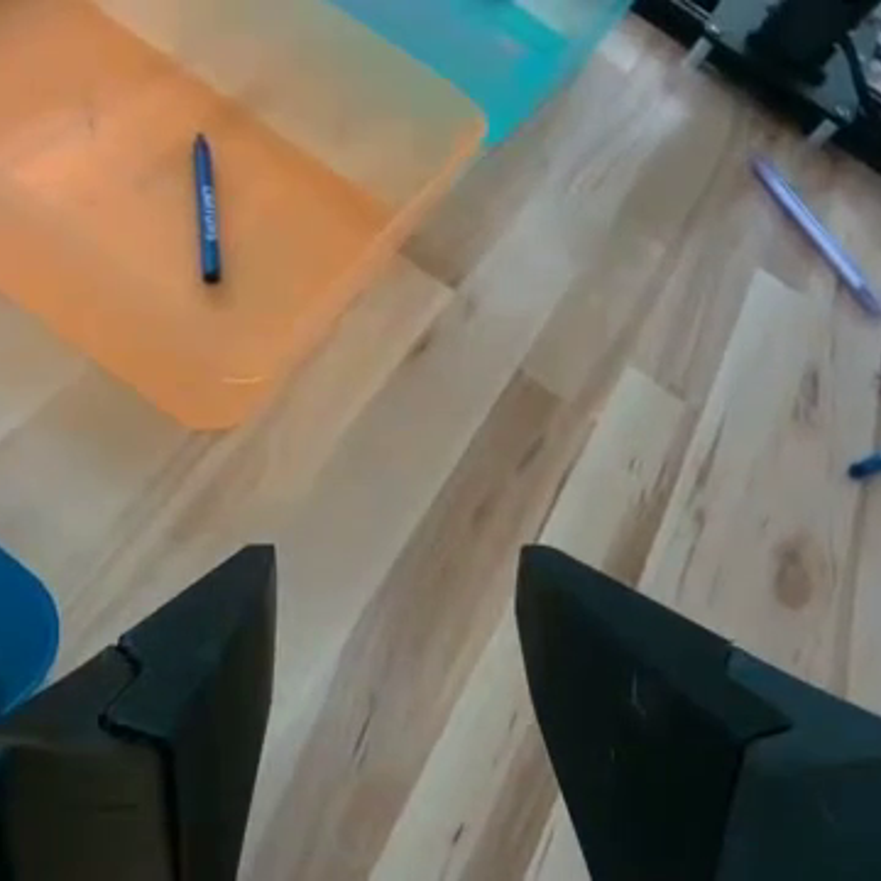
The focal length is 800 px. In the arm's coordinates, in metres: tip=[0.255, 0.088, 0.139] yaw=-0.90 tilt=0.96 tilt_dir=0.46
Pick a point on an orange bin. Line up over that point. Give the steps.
Orange bin: pixel (8, 113)
Spot straight below the gripper: (217, 790)
Gap right in the image ~ -0.119 m
Gap up in the image ~ 0.272 m
Image right, in the arm's axes = (cos(yaw), sin(yaw)) = (cos(-0.90), sin(-0.90)) = (0.622, -0.783)
Image up, in the arm's axes = (-sin(yaw), cos(yaw)) = (0.783, 0.622)
Move = gap right * image right + gap up * image up = -0.119 * (0.622, -0.783) + 0.272 * (0.783, 0.622) = (0.139, 0.262) m
New position = tip + move = (0.255, 0.088) + (0.139, 0.262) = (0.394, 0.350) m
Length of the move = sqrt(0.139**2 + 0.262**2) = 0.297 m
Lined up before the move (within 0.02 m)? 0.297 >= 0.02, so no
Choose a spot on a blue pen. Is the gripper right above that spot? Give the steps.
Blue pen: pixel (199, 145)
Spot straight below the gripper: (217, 790)
Gap right in the image ~ -0.035 m
Gap up in the image ~ 0.278 m
Image right, in the arm's axes = (cos(yaw), sin(yaw)) = (cos(-0.90), sin(-0.90)) = (0.622, -0.783)
Image up, in the arm's axes = (-sin(yaw), cos(yaw)) = (0.783, 0.622)
Move = gap right * image right + gap up * image up = -0.035 * (0.622, -0.783) + 0.278 * (0.783, 0.622) = (0.196, 0.200) m
New position = tip + move = (0.255, 0.088) + (0.196, 0.200) = (0.451, 0.288) m
Length of the move = sqrt(0.196**2 + 0.200**2) = 0.280 m
Lined up (within 0.02 m)? 0.280 >= 0.02, so no
